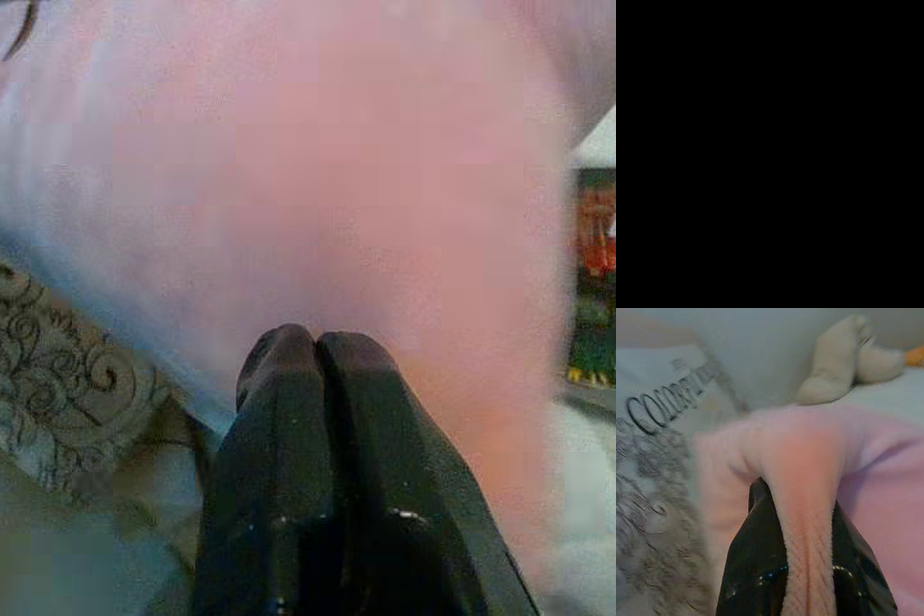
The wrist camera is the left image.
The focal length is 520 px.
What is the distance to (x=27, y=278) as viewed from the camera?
11.36 inches

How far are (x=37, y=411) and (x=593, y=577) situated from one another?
314mm

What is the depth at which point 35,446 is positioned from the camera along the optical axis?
0.311m

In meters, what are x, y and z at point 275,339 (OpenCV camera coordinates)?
(-0.006, 0.006, 0.094)

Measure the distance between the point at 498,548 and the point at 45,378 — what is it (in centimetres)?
30.1

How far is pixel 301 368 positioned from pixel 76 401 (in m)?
0.283

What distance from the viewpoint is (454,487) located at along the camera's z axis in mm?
65

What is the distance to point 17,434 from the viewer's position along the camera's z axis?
30.4cm

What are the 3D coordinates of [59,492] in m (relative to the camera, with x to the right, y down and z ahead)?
(-0.160, 0.118, 0.328)

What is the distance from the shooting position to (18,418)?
301 millimetres

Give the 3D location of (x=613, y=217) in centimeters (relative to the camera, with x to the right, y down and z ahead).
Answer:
(21.1, -6.3, 37.5)

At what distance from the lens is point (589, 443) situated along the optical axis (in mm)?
285

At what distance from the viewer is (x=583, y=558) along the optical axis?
10.78 inches

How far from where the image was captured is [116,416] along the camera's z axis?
0.332 metres

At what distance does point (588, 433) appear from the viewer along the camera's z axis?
0.942 ft
